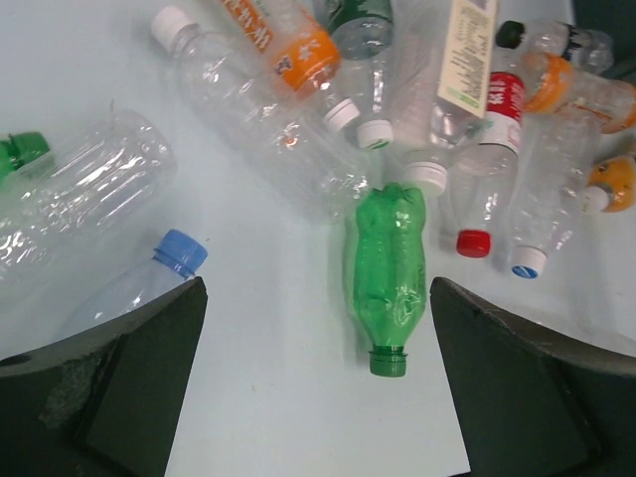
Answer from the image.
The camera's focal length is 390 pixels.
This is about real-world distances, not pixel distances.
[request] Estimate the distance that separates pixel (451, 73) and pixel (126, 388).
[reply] ~34.2 centimetres
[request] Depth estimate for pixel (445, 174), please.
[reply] ~34.7 centimetres
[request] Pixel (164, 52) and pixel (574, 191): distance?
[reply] ~41.9 centimetres
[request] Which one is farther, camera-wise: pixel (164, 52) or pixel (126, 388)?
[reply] Pixel (164, 52)
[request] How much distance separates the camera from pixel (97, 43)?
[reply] ~30.7 centimetres
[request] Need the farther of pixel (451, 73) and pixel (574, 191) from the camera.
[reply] Pixel (574, 191)
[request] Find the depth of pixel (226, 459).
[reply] ~29.0 centimetres
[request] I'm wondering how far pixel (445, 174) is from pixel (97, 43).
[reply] ~30.9 centimetres
